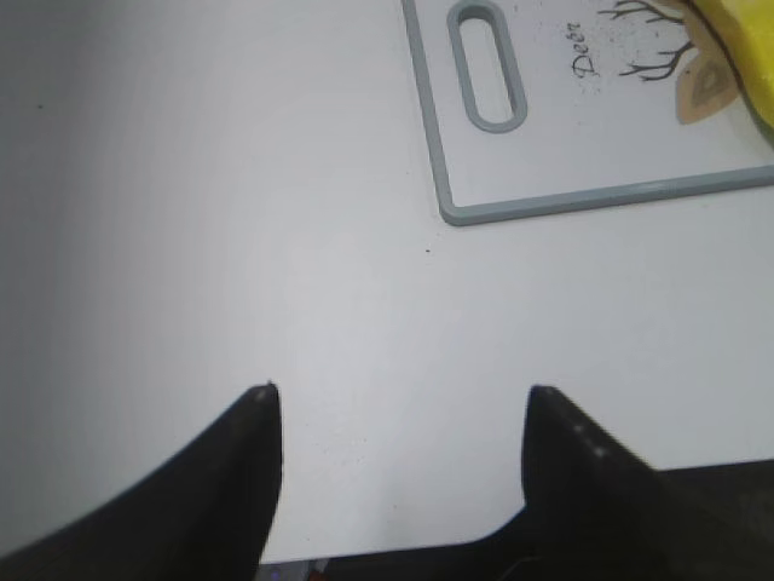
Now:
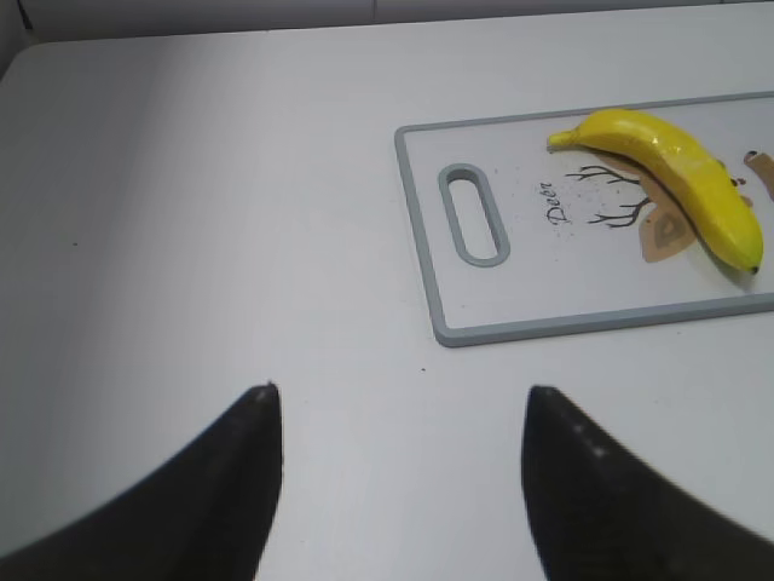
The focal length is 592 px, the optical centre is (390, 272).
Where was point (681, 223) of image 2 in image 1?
[725, 74]
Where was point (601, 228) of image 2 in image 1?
[633, 81]
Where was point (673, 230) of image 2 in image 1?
[714, 83]
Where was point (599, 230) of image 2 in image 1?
[630, 84]
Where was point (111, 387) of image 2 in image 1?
[100, 271]
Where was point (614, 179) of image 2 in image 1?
[654, 17]
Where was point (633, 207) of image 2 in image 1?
[672, 54]
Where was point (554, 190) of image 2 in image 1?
[583, 33]
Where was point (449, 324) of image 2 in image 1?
[456, 203]
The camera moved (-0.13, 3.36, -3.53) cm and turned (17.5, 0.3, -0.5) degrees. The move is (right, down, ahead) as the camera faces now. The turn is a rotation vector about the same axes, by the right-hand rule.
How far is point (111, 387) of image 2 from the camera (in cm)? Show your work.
Same point in image 1: (100, 271)
Lens distortion: small
With the camera's turn undone = (100, 271) rotated by (-17.5, -0.3, 0.5) degrees = (81, 455)
Shift in y = 455 - 387 = 68 px
Pixels from centre = 455 - 272 = 183 px
Depth = (focal length · move down - pixels from centre · move ahead) / shift = (592 · 3.36 - 183 · (-3.53)) / 68 = (1989.12 - (-645.99)) / 68 = 2635.11 / 68 = 38.8 cm
